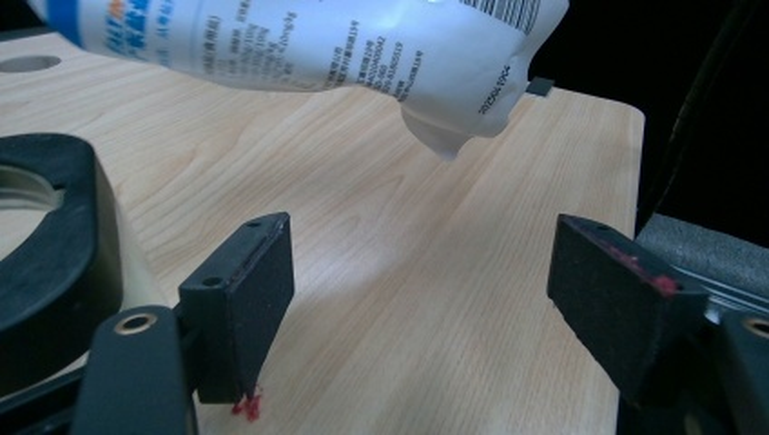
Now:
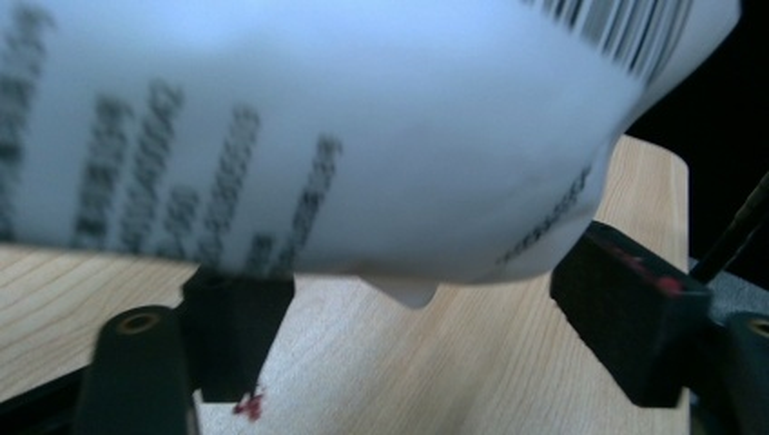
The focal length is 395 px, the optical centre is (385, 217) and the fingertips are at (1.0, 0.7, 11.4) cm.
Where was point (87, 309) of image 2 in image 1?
[191, 232]
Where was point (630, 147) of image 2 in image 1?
[596, 102]
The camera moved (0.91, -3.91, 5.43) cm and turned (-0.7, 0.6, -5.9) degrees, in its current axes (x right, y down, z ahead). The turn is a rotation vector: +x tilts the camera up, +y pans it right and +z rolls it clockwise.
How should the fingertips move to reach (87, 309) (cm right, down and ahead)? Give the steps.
In image 1: (191, 232)
Lens distortion: small
Corrected for the turn = (191, 232) rotated by (0.7, -0.6, 5.9) degrees = (186, 207)
Parallax in y = 207 − 309 = -102 px
Pixels from centre = 207 − 217 = -10 px
Depth = (focal length × move down − pixels from centre × move ahead) / parallax = (395 × (-3.91) − (-10) × 5.43) / (-102) = (-1544.45 − (-54.3)) / (-102) = -1490.15 / (-102) = 14.6 cm
Right of the camera = (x − centre x) × depth / focal length = (87 − 385) × 14.6 / 395 = -11.0 cm
Down from the camera = (y − centre y) × depth / focal length = (309 − 217) × 14.6 / 395 = 3.4 cm
Offset = (right, down, depth) − fingertips = (-11.0, 3.4, 14.6) − (1.0, 0.7, 11.4) = (-12.0, 2.7, 3.2) cm
Between the fingers? no
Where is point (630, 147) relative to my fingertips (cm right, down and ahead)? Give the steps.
In image 1: (596, 102)
Lens distortion: small
Corrected for the turn = (596, 102) rotated by (0.7, -0.6, 5.9) degrees = (602, 119)
Parallax in x = 602 − 630 = -28 px
Pixels from centre = 602 − 385 = 217 px
Depth = (focal length × move right − pixels from centre × move ahead) / parallax = (395 × 0.91 − 217 × 5.43) / (-28) = (359.45 − 1178.31) / (-28) = -818.86 / (-28) = 29.2 cm
Right of the camera ≈ 18.3 cm
Down from the camera ≈ -5.3 cm
Offset = (right, down, depth) − fingertips = (18.3, -5.3, 29.2) − (1.0, 0.7, 11.4) = (17.3, -6.0, 17.8) cm
Between the fingers? no
